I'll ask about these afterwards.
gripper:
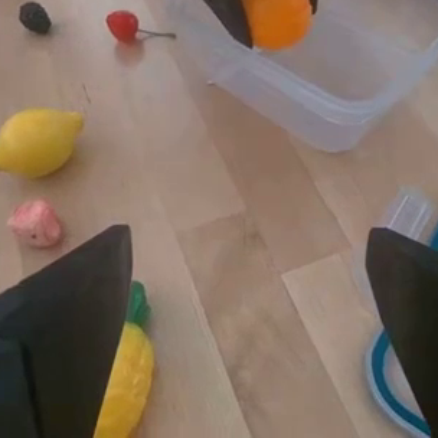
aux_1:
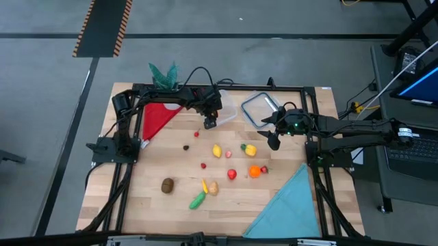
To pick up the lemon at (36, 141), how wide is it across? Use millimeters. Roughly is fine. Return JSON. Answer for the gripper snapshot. {"answer_mm": 46}
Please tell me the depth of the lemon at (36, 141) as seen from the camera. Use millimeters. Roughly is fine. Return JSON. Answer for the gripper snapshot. {"answer_mm": 293}
